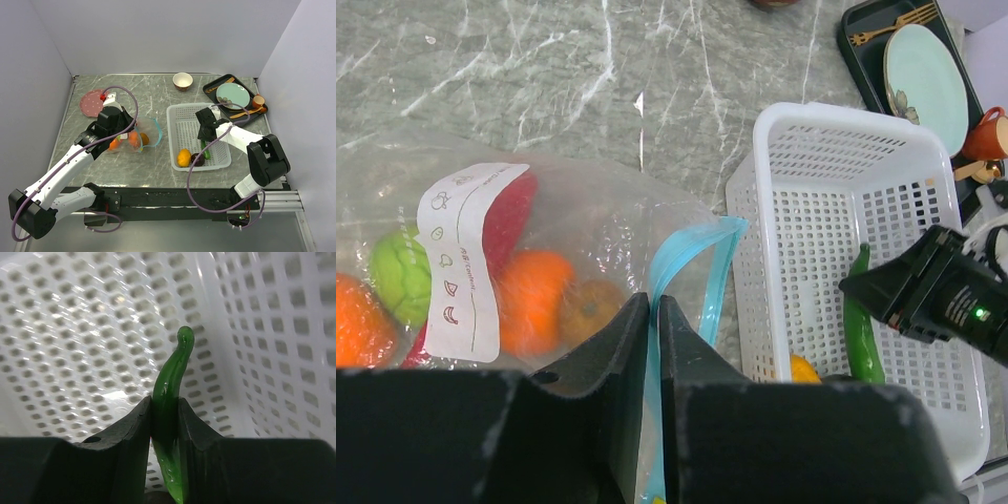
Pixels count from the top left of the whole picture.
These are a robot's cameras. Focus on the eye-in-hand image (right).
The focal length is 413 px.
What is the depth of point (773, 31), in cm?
48.8
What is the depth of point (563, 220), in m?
0.350
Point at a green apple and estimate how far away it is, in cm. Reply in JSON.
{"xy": [401, 276], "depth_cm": 24.1}
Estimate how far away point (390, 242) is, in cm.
24.4
